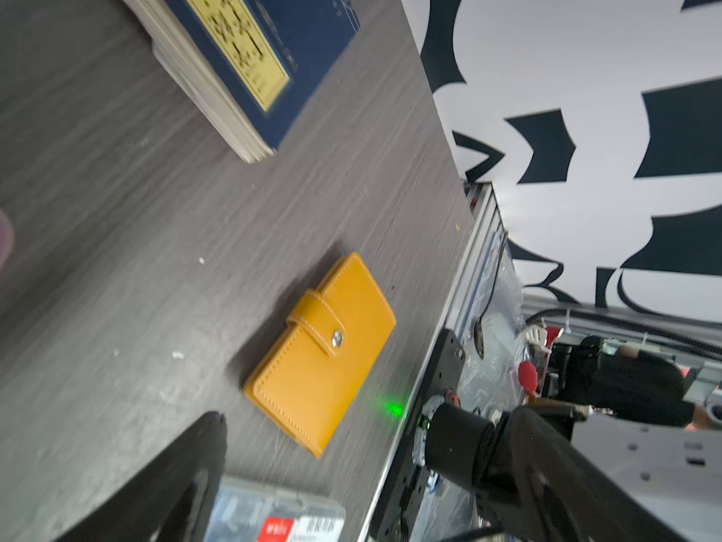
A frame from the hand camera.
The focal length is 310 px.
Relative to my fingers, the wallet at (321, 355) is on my left.
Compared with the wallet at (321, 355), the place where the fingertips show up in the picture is lower.
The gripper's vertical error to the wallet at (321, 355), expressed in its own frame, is 49 millimeters down.
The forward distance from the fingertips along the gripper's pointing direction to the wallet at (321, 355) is 84 millimeters.
